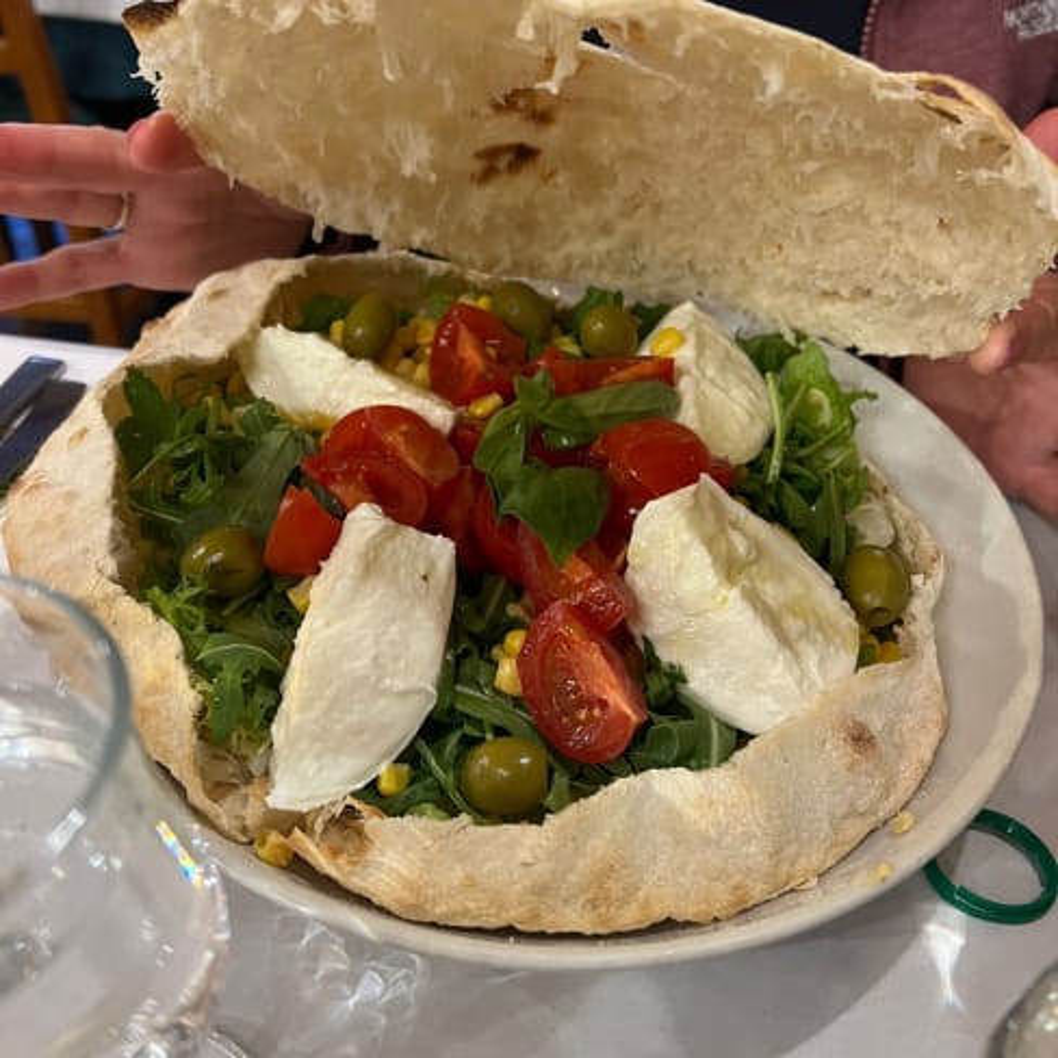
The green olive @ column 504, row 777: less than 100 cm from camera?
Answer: yes
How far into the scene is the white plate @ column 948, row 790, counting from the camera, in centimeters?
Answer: 52.4
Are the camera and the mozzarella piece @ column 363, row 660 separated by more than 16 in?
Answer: yes
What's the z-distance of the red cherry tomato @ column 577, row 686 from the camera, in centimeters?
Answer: 53.0
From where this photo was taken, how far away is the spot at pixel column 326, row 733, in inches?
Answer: 20.3
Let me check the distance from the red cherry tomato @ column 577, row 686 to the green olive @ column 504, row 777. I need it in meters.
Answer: 0.034
